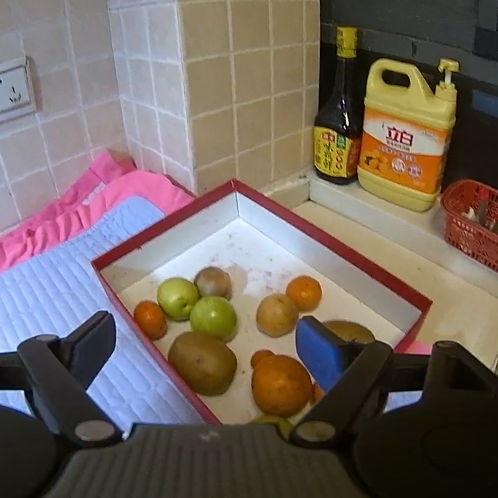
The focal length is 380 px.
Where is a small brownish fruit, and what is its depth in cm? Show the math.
Position in the image: (213, 281)
Edge pixels: (194, 280), (231, 284)
Span in pixels = √((231 - 194)² + (284 - 280)²) = 37 px
Actual span ≈ 4.2 cm
Distance = focal length × actual span / span in pixels = 380 × 4.2 / 37 = 43.1 cm
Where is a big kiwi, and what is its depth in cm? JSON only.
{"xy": [202, 362], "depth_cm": 32.9}
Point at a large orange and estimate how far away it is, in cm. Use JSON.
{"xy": [282, 385], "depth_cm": 29.4}
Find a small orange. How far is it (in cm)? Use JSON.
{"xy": [150, 319], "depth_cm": 39.1}
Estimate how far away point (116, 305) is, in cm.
40.3
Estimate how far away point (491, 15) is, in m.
0.336
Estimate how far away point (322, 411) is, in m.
0.062
